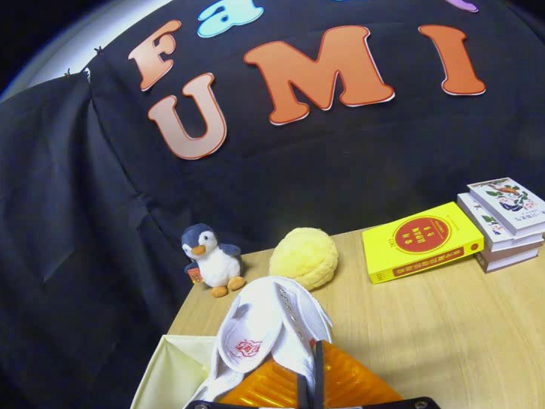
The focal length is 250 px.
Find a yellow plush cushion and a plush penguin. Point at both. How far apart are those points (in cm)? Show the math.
Yellow plush cushion: at (303, 261), depth ~ 52.5 cm
Plush penguin: at (214, 255), depth ~ 63.0 cm
Difference across the image ~ 24.7 cm
Depth difference = 63.0 - 52.5 = 10.5 cm
Total distance = sqrt(difference across the image**2 + depth difference**2) = sqrt(24.7**2 + 10.5**2) = 26.8 cm
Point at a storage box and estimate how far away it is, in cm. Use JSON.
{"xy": [177, 369], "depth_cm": 33.1}
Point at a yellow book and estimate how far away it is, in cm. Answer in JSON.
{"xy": [436, 237], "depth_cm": 50.7}
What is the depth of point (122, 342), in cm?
67.5
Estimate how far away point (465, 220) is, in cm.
50.1
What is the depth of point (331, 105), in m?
0.579
